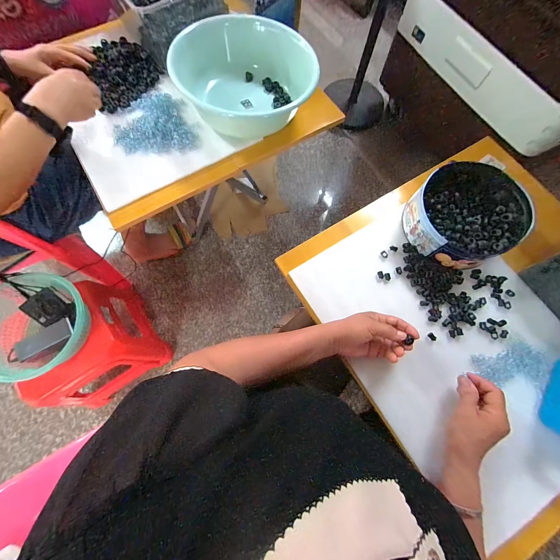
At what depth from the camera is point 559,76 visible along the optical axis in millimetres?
636

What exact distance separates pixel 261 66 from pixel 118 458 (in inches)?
30.36

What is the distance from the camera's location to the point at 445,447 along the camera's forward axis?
386mm

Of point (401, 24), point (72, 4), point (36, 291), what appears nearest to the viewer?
point (36, 291)

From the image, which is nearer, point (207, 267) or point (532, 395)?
point (532, 395)

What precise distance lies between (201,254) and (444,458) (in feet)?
3.047

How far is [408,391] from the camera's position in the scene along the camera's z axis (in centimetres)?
43.8

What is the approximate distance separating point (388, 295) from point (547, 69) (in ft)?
2.355

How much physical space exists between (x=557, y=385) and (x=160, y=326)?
102.9 cm

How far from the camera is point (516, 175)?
0.570 meters

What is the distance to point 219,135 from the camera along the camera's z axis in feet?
1.901

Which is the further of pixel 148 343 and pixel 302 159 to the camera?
pixel 302 159

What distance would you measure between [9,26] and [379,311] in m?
1.214

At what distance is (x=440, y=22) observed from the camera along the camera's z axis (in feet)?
2.808

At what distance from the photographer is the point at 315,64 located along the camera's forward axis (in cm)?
54.1

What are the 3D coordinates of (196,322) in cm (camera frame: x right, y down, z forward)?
(-31.6, 15.9, 95.2)

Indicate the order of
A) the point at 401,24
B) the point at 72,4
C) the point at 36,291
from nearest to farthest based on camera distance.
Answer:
the point at 36,291
the point at 72,4
the point at 401,24

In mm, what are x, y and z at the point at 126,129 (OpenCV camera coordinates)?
(-345, -335, 565)

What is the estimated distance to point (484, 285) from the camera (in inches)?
19.34

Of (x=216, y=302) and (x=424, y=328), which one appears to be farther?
(x=216, y=302)

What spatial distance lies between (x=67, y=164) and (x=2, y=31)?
0.492 meters

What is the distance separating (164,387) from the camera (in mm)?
264

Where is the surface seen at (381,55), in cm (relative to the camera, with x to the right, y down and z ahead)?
(40.9, -90.9, 107.0)
